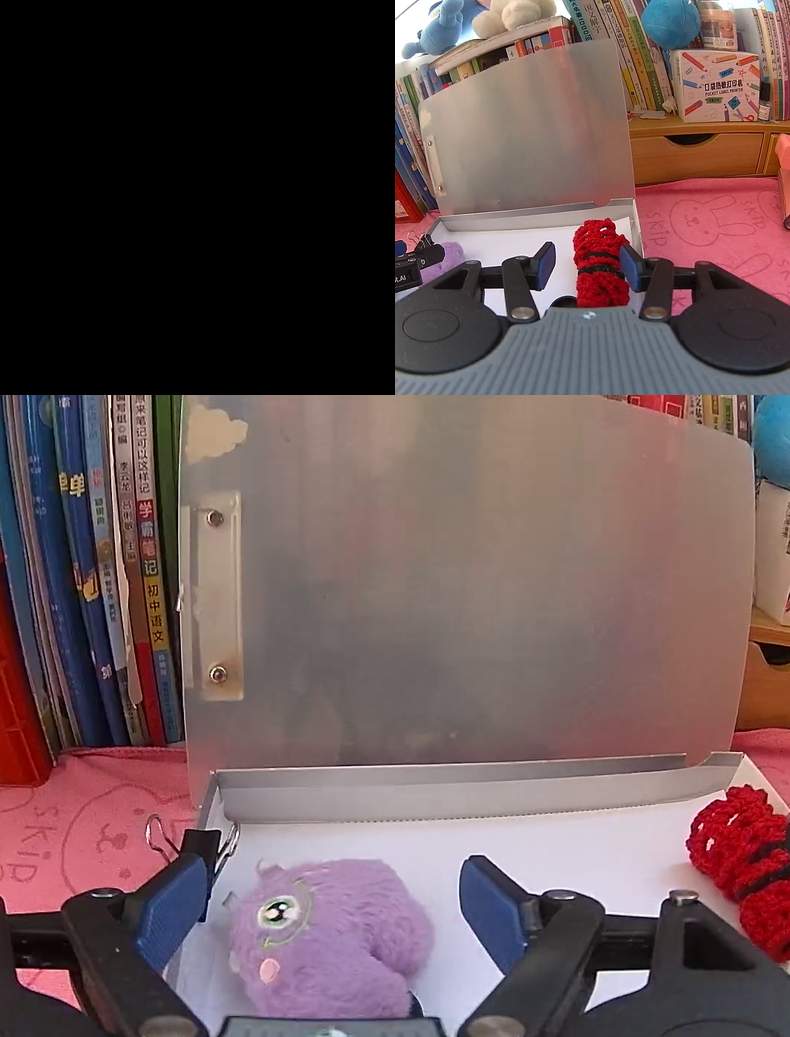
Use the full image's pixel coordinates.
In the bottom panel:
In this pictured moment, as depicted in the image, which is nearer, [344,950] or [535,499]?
[344,950]

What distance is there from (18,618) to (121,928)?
224mm

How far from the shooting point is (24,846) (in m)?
0.226

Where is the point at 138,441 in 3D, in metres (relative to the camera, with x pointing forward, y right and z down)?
(0.219, -0.117, -0.131)

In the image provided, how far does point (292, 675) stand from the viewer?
10.25 inches

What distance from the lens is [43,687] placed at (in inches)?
10.15

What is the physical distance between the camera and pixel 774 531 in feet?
1.040

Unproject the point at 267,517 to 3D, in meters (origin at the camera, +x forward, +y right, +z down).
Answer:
(0.240, -0.057, -0.092)

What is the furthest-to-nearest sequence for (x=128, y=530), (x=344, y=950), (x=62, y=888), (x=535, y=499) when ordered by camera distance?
(x=535, y=499) → (x=128, y=530) → (x=62, y=888) → (x=344, y=950)

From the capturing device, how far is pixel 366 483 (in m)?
0.244

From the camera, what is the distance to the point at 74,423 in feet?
0.640

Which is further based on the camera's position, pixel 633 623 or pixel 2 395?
pixel 633 623

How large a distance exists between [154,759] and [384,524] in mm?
174

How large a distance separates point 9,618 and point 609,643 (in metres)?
0.314

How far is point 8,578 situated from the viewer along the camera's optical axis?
0.217m

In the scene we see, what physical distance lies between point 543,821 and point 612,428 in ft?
0.674

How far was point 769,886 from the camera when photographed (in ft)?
0.645

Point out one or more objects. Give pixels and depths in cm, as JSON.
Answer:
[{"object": "open box", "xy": [483, 820], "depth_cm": 26.7}, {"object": "fuzzy purple plush toy", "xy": [328, 939], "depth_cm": 17.0}, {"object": "silvery grey lid", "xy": [483, 567], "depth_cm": 26.3}]
